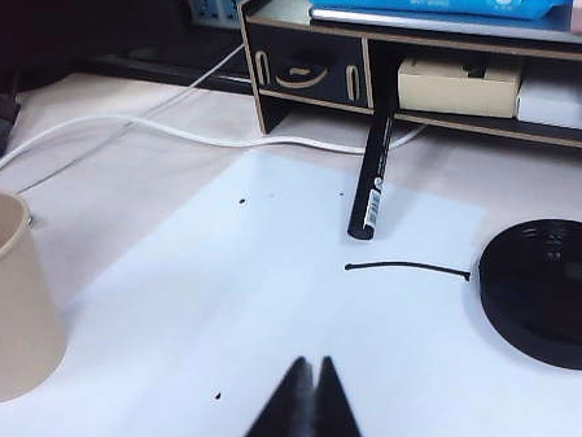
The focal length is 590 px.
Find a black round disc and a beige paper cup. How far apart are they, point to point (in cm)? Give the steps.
Black round disc: pixel (570, 293), depth ~ 34.2 cm
Beige paper cup: pixel (9, 335), depth ~ 29.5 cm
Difference across the image ~ 29.6 cm
Depth difference = 34.2 - 29.5 = 4.7 cm
Distance = sqrt(difference across the image**2 + depth difference**2) = sqrt(29.6**2 + 4.7**2) = 30.0 cm
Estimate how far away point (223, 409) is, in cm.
30.1
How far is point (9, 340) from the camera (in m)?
0.296
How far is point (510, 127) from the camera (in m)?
0.435
